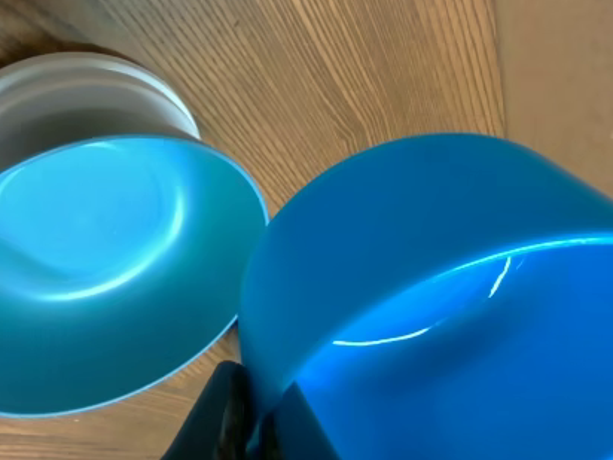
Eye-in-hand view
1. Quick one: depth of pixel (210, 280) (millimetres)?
Around 289 millimetres.
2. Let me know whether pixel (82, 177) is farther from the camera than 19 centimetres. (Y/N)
Y
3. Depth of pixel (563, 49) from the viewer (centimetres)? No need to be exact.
I'd estimate 41 centimetres.
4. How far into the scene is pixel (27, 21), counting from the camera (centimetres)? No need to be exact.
It's about 22 centimetres away.
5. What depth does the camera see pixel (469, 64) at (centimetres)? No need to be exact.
Maybe 45 centimetres.
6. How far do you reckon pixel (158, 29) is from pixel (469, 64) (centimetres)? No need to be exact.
They're about 30 centimetres apart.
